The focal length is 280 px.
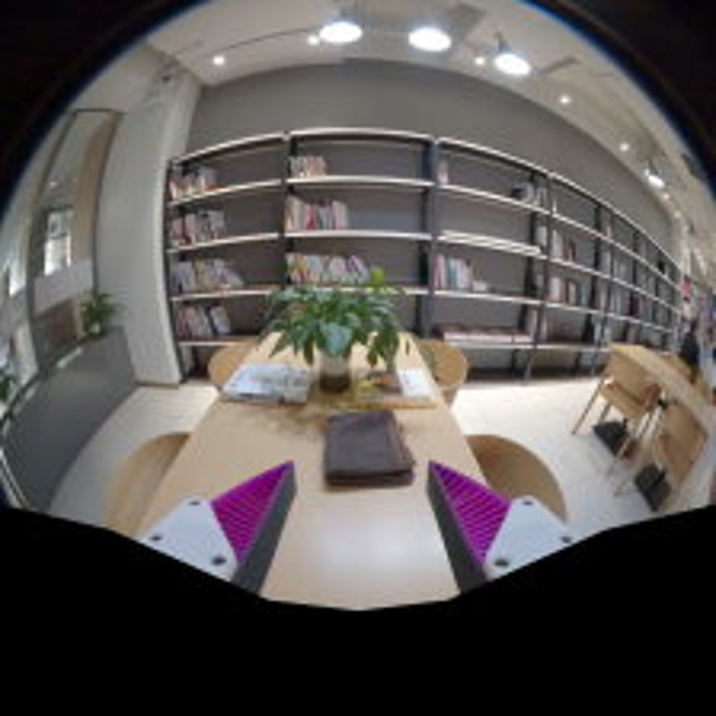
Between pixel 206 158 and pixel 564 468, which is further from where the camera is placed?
pixel 206 158

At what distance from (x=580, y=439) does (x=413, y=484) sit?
76.61 inches

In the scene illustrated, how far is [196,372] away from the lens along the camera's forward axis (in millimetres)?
2472

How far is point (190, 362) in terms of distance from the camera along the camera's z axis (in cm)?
246.3

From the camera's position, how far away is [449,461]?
557 mm

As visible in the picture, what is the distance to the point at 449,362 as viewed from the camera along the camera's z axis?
3.965 ft

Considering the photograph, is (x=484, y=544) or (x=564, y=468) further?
(x=564, y=468)

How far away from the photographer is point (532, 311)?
89.71 inches

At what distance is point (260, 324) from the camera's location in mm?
2400

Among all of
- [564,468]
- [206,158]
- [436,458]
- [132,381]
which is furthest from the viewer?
[132,381]

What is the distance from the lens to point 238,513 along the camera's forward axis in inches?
3.72

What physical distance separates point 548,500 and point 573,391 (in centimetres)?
250.3

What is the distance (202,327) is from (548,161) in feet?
12.19

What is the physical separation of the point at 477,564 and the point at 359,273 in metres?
2.14

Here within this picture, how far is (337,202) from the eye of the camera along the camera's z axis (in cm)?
185.1

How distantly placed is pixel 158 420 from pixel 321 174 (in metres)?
2.29

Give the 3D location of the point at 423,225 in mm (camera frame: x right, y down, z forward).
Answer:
(528, -1073, 2061)

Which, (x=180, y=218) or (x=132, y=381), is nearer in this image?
(x=180, y=218)

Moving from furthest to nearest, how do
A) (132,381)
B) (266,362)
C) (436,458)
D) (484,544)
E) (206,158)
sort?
(132,381) > (206,158) > (266,362) > (436,458) > (484,544)

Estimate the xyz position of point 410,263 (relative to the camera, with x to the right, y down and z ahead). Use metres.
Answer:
(0.435, -0.782, 2.229)

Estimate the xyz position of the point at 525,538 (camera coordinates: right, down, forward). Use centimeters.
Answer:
(5.8, 6.3, 6.7)

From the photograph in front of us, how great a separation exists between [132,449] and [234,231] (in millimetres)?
1918

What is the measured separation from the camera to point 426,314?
2.13 metres
